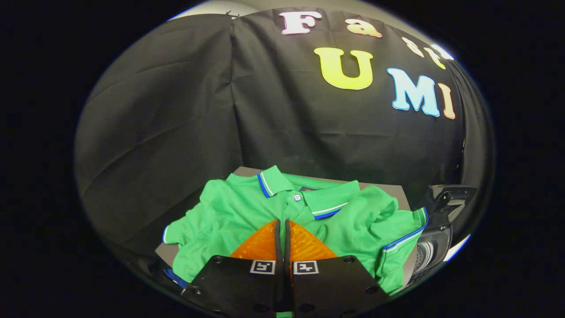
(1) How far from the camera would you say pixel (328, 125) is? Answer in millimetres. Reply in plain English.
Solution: From where the picture was taken, pixel (328, 125) is about 711 mm away.
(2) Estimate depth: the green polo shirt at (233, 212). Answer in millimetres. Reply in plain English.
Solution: The distance between the lens and the green polo shirt at (233, 212) is 192 mm.
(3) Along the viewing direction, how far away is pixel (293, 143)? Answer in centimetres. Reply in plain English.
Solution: The range from the camera to pixel (293, 143) is 80.2 cm.
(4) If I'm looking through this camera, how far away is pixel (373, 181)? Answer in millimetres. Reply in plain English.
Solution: Pixel (373, 181) lies at roughly 793 mm from the camera.
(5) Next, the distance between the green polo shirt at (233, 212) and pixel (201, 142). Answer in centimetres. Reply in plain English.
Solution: Taking depth into account, the green polo shirt at (233, 212) and pixel (201, 142) are 53.2 cm apart.
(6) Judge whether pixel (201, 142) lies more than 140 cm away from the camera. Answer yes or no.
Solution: No
